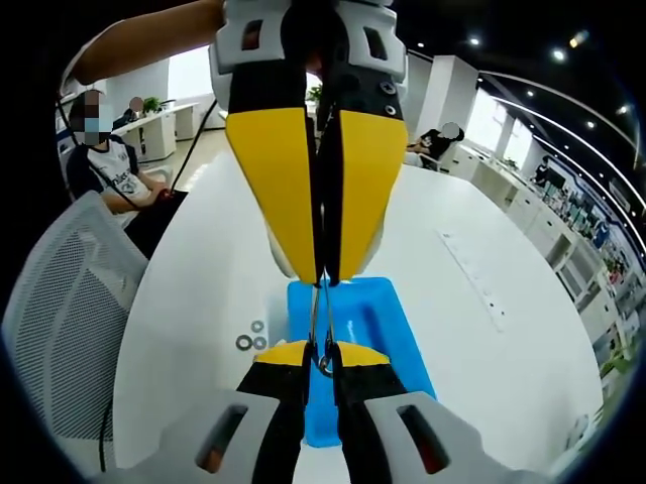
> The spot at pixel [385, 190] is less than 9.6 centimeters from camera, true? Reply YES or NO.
YES
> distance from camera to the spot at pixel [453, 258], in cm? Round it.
about 39 centimeters
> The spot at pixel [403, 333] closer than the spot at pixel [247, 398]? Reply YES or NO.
NO
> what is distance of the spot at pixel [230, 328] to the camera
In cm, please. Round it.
about 22 centimeters
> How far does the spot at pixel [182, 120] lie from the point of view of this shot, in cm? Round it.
about 278 centimeters
